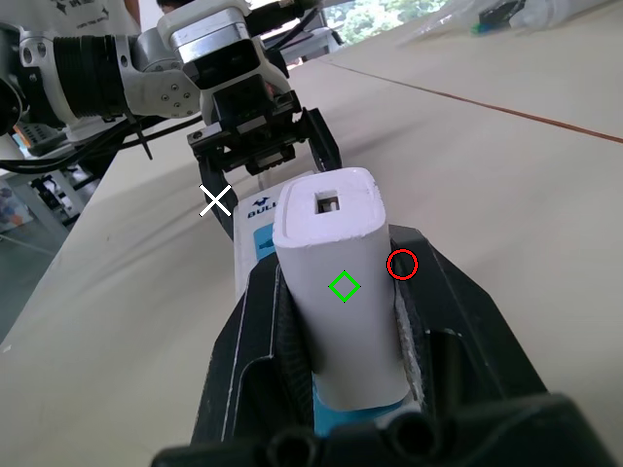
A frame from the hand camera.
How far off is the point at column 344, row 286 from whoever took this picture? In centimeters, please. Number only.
7.1
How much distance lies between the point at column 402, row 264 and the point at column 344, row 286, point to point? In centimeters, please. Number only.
1.2
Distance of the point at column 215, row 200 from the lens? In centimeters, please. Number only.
22.1
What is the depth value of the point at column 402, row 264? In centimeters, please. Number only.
7.3
